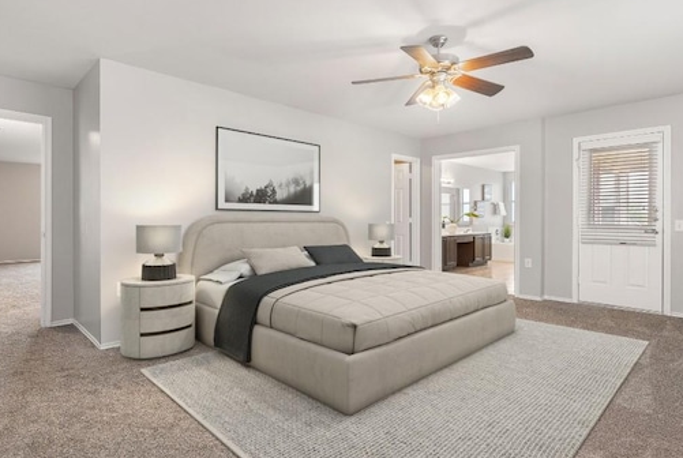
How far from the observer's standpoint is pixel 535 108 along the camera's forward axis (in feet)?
17.1

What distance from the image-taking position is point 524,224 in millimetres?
5865

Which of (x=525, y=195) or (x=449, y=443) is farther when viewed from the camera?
(x=525, y=195)

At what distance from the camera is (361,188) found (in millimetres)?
5910

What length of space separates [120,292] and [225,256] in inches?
42.6

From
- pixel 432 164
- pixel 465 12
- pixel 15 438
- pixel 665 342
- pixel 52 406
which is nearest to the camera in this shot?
pixel 15 438

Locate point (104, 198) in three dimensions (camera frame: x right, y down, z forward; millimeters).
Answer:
(-2069, -266, 3327)

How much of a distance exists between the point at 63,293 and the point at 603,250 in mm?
6359

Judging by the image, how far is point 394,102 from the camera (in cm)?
485

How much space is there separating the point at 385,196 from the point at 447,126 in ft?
4.52

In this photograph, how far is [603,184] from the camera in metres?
5.34

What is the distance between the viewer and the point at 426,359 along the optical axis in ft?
8.91

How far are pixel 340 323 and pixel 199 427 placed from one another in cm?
93

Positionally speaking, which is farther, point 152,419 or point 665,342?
point 665,342

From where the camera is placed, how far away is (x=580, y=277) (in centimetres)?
547

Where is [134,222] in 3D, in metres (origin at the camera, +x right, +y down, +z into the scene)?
(-1.90, -0.06, 3.52)

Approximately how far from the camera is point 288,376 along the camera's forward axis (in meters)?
2.54

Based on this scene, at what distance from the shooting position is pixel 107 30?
113 inches

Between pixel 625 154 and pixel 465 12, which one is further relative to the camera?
pixel 625 154

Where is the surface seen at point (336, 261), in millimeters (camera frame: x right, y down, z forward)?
(-75, 351, 4386)

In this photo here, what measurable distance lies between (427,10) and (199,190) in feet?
8.64

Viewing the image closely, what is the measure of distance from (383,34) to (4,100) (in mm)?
3644

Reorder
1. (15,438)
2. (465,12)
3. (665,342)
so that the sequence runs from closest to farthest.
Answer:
(15,438) → (465,12) → (665,342)
